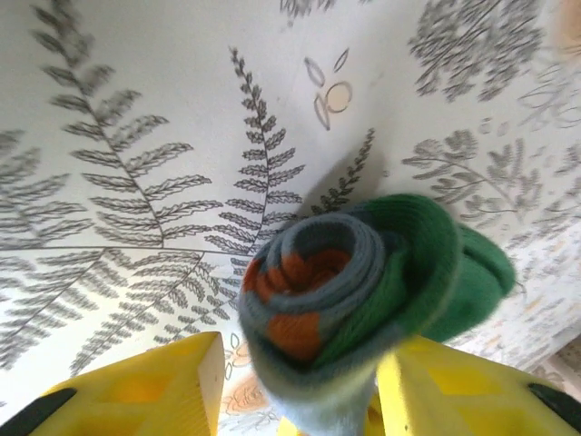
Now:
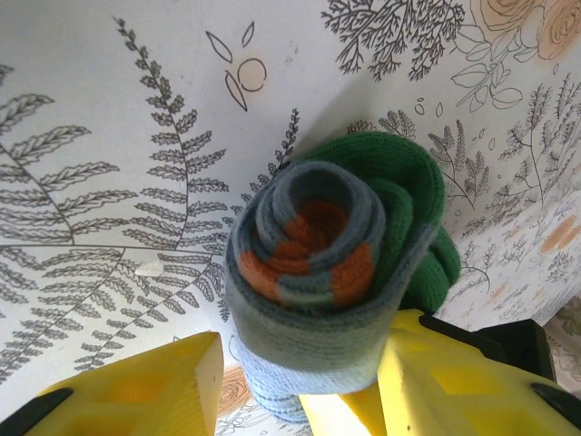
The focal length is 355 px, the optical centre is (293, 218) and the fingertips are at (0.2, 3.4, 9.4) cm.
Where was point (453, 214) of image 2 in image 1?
[500, 229]
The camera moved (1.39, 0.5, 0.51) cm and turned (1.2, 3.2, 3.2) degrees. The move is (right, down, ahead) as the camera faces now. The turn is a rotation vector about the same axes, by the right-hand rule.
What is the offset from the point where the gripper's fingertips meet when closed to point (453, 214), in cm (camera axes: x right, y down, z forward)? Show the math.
Same point in image 1: (500, 229)
Lens distortion: small
Corrected for the turn = (500, 229) rotated by (-1.2, -3.2, -3.2) degrees = (475, 225)
Disparity in x = 475 − 453 = 22 px
Pixels from centre = 475 − 293 = 182 px
Depth = (focal length × move right − pixels from centre × move ahead) ÷ disparity = (355 × 1.39 − 182 × 0.51) ÷ 22 = (493.45 − 92.82) ÷ 22 = 400.63 ÷ 22 = 18.2 cm
Right of the camera = (x − centre x) × depth ÷ focal length = (453 − 293) × 18.2 ÷ 355 = 8.2 cm
Down from the camera = (y − centre y) × depth ÷ focal length = (214 − 218) × 18.2 ÷ 355 = -0.2 cm
Offset = (right, down, depth) − fingertips = (8.2, -0.2, 18.2) − (0.2, 3.4, 9.4) = (8.0, -3.6, 8.8) cm
Is that point where the fingertips would close? no
